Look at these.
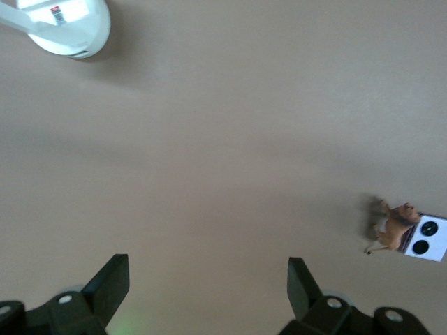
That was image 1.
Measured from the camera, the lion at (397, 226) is forty-five centimetres away.
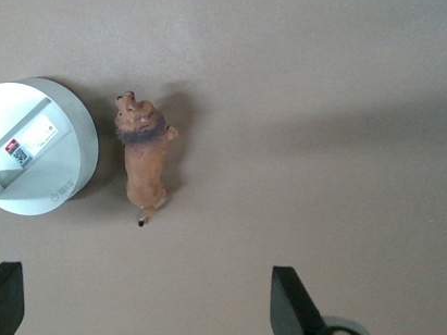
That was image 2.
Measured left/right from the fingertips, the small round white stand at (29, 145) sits eleven centimetres to the left.
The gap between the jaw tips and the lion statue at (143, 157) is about fifteen centimetres.
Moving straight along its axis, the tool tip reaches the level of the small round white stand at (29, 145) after twenty centimetres.
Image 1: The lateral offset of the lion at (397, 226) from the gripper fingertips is thirty centimetres to the right.
